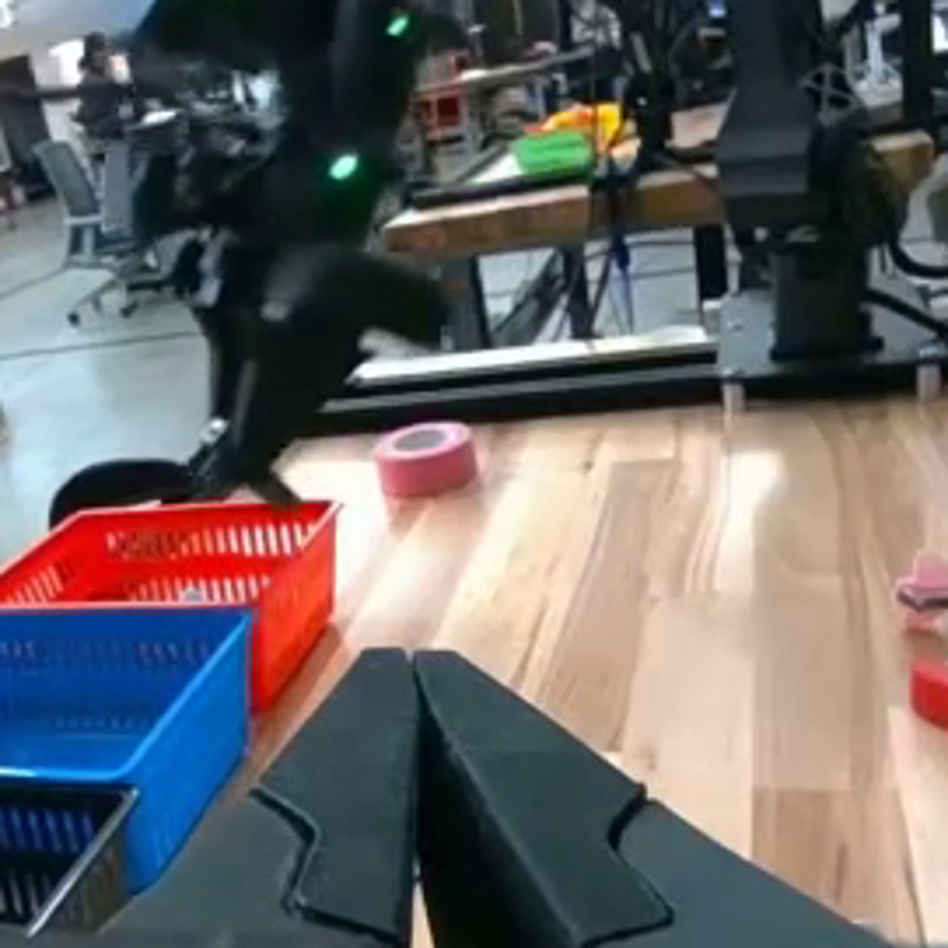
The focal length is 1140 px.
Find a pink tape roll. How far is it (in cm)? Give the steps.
Pixel: (428, 463)
Edges: (378, 472), (473, 448)
Apparent size = sqrt((473 - 378)**2 + (472 - 448)**2) = 98 px
Real size ~ 5.8 cm
Distance from the camera = focal length * real size / apparent size = 1140 * 5.8 / 98 = 67.5 cm
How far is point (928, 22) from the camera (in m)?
1.492
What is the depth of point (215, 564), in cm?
57.8
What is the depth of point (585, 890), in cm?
6.3
